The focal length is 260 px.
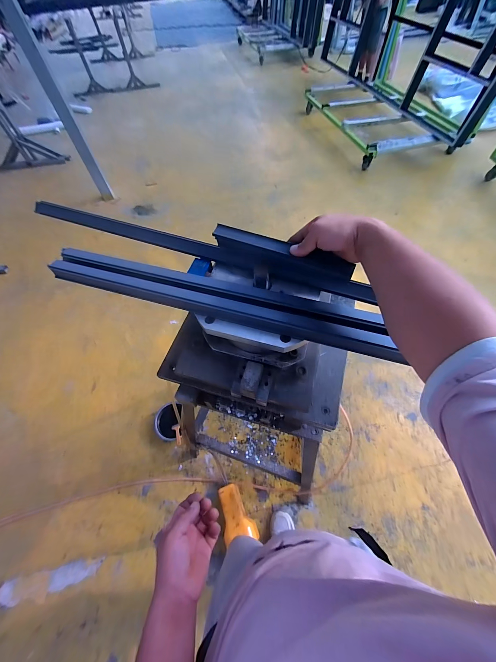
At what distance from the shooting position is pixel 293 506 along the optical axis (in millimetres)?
1271

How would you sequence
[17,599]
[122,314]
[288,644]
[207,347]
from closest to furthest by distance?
1. [288,644]
2. [207,347]
3. [17,599]
4. [122,314]

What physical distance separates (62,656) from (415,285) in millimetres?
1706

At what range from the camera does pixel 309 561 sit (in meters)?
0.355

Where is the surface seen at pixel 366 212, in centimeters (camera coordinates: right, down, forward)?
(100.8, -100.4, 224.8)

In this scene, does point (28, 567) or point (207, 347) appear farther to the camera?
point (28, 567)

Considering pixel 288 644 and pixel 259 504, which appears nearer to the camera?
pixel 288 644

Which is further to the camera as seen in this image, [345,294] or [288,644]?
[345,294]

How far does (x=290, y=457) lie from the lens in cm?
138.3

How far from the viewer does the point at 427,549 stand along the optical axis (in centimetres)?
114.1

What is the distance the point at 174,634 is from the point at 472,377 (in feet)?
1.513

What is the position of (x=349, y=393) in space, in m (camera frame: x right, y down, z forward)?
(0.602, 0.373, 1.570)

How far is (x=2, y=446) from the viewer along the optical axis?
144.1 centimetres

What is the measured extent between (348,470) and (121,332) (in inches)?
63.54

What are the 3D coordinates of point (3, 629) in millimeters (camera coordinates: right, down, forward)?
(-987, 1206, 1069)

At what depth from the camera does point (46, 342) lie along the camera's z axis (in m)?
1.842

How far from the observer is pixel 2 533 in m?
1.234

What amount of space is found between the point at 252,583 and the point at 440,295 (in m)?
0.442

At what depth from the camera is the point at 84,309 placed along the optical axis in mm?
2016

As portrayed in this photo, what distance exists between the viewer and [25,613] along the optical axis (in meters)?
1.070

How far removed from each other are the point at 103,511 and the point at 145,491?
20.5 cm

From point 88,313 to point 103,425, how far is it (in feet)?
2.990

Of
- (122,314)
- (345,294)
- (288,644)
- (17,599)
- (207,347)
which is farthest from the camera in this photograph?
(122,314)
